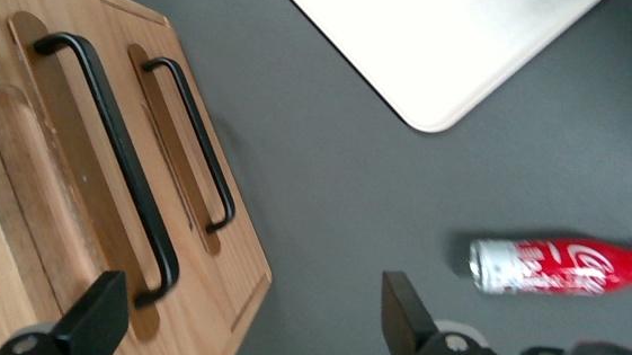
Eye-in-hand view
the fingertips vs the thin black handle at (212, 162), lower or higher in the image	lower
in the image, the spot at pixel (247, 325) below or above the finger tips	below
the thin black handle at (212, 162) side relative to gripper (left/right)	left
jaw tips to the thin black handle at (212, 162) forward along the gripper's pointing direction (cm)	24.2
